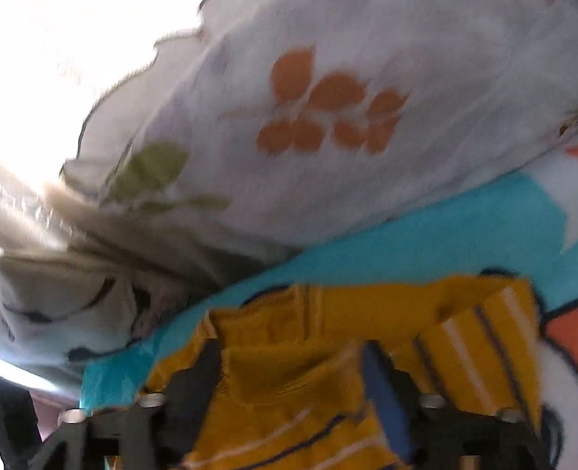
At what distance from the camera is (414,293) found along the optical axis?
0.176m

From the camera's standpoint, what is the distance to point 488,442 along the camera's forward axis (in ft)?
0.158

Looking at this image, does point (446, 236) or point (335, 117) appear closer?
point (335, 117)

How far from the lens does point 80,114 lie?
0.548 feet

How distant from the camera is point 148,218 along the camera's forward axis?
0.222m

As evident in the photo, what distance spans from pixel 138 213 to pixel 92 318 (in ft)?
0.512

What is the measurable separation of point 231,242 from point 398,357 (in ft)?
0.594

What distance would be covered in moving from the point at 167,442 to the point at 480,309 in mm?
167

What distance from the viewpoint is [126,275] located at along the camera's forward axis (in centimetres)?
30.6

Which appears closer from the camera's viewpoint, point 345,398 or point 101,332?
point 345,398

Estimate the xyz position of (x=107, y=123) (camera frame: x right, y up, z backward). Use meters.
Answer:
(-0.129, 0.085, -0.164)

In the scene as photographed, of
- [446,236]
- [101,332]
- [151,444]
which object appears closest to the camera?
[151,444]

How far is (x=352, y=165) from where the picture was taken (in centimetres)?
18.9

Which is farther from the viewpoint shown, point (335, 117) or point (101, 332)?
point (101, 332)

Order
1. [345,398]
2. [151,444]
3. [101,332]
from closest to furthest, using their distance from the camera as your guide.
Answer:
1. [151,444]
2. [345,398]
3. [101,332]

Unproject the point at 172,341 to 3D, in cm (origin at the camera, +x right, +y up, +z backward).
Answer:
(-16.1, -14.2, -34.6)

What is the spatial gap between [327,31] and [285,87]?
0.130 ft

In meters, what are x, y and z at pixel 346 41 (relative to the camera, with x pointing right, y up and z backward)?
(0.029, 0.103, -0.122)

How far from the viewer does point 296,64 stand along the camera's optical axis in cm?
13.2

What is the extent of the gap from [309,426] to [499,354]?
0.434ft

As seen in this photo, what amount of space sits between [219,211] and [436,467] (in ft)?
0.699

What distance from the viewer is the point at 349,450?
0.134 meters

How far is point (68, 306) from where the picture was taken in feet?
0.734
